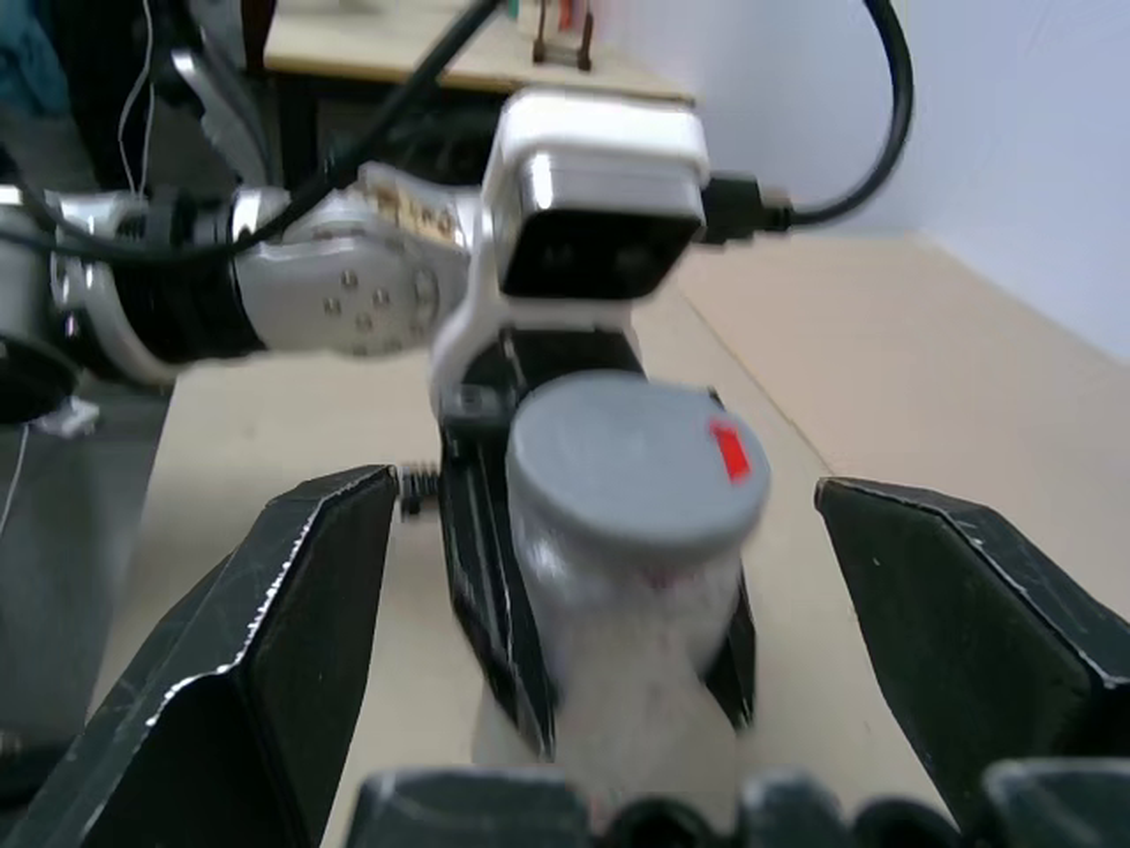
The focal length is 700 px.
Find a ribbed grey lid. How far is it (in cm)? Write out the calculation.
Location: (629, 463)
Edge pixels: (511, 440), (765, 495)
Apparent size = √((765 − 511)² + (495 − 440)²) = 260 px
Actual size ≈ 4.3 cm
Depth = focal length × actual size / apparent size = 700 × 4.3 / 260 = 11.6 cm
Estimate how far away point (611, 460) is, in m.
0.113
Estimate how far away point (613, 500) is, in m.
0.107
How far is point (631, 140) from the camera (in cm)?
14.2
